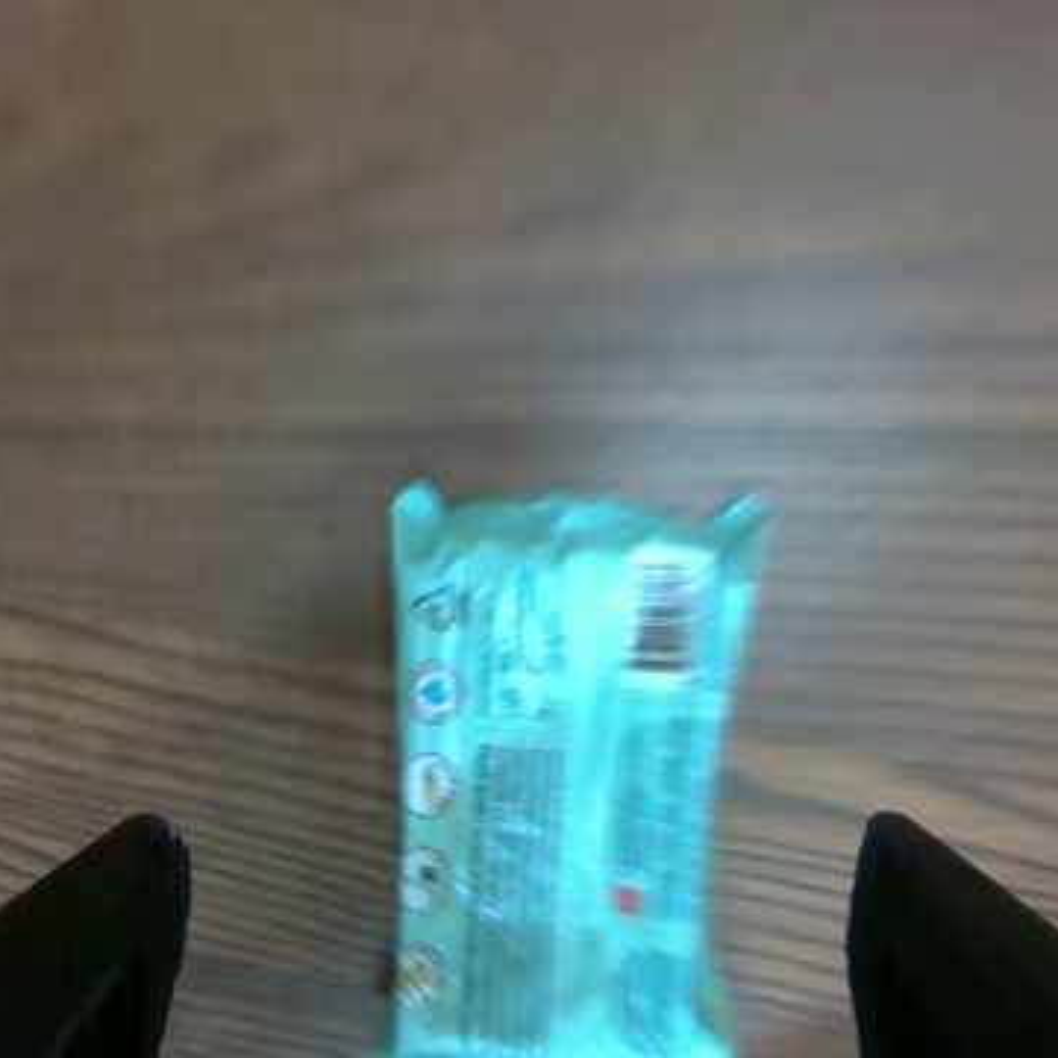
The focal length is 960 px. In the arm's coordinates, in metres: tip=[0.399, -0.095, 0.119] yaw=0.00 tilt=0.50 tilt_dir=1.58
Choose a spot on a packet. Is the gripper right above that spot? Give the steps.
Packet: at (577, 598)
Where the gripper would land: (504, 717)
Error right in the picture ≈ 0.015 m
Error up in the picture ≈ 0.025 m
Picture right, in the arm's axes = (cos(yaw), sin(yaw)) = (cos(0.00), sin(0.00)) = (1.000, 0.000)
Picture up, in the arm's axes = (-sin(yaw), cos(yaw)) = (0.000, 1.000)
Move = error right × picture right + error up × picture up = 0.015 × (1.000, 0.000) + 0.025 × (0.000, 1.000) = (0.015, 0.025) m
Target = tip + move = (0.399, -0.095) + (0.015, 0.025) = (0.414, -0.070) m
Distance to move = √(0.015² + 0.025²) = 0.029 m
Lined up (within 0.02 m)? 0.029 ≥ 0.02, so no
